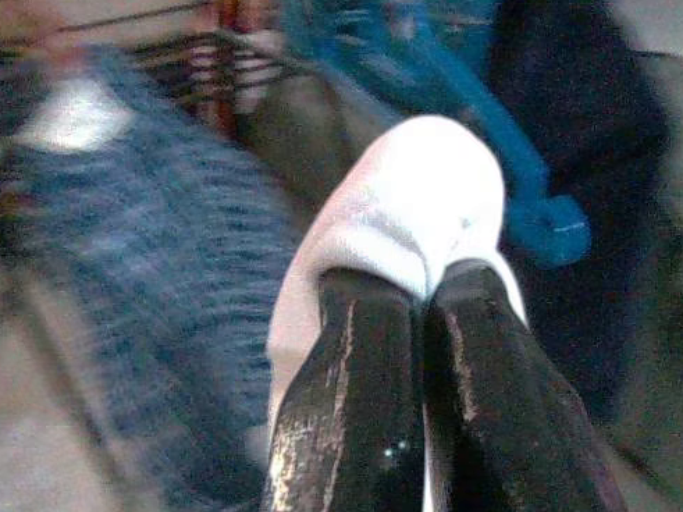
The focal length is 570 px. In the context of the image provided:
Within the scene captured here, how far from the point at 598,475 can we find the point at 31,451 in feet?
3.566

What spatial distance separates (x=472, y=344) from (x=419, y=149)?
0.043 metres

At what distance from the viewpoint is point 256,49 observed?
3.597 ft

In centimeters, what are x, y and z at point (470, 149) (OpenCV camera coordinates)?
(2.4, -1.9, 10.1)

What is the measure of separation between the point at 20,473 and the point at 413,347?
1.059 meters

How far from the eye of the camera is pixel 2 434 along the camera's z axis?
98.7cm

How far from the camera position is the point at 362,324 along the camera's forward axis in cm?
6.9

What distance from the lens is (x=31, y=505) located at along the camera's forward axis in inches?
35.13

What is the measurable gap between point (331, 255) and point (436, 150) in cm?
2.9

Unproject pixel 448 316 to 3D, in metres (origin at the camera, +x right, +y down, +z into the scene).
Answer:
(0.014, 0.008, 0.071)

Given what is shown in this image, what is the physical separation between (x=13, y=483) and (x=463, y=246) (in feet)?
3.455

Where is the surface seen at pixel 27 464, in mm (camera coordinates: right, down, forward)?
(-505, 335, 943)

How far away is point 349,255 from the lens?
0.082 m

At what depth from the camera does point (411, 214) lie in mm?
84

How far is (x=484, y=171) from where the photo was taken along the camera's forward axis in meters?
0.099

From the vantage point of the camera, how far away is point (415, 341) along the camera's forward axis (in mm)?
70

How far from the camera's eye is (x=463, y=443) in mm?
61

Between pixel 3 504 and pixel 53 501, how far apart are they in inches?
3.02
